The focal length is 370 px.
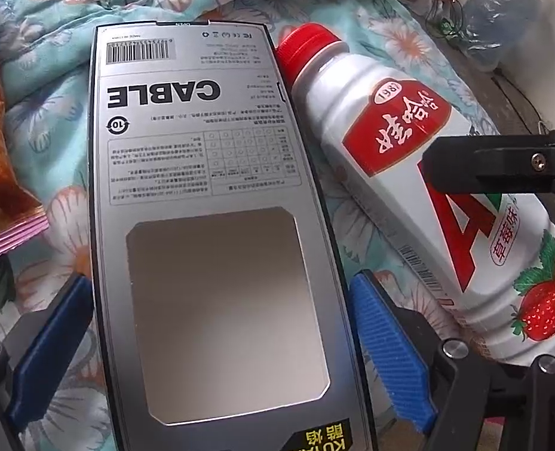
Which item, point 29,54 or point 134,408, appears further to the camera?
point 29,54

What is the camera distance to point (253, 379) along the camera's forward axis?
10.4cm

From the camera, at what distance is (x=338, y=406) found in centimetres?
10.7

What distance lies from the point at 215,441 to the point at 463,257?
4.26 inches

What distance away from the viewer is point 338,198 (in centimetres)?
16.9

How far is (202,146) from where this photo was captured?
0.124 m

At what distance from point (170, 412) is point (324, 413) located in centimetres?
4.7

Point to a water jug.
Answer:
[502, 9]

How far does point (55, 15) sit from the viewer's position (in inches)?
5.42

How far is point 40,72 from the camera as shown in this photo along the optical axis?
0.131 meters

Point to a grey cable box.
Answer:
(214,134)

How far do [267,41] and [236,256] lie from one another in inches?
3.86

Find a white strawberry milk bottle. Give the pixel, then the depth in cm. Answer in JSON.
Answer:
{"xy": [395, 184], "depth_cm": 13.7}

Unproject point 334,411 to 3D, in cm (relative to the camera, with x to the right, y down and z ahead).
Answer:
(2.0, 6.0, 10.6)

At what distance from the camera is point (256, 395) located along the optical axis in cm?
10.2

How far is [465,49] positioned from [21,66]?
4.911ft

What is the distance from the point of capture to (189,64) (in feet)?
0.437

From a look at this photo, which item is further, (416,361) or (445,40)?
(445,40)

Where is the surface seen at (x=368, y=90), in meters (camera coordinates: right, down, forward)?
(0.039, -0.054, 0.141)

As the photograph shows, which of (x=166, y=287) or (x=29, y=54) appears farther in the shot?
(x=29, y=54)
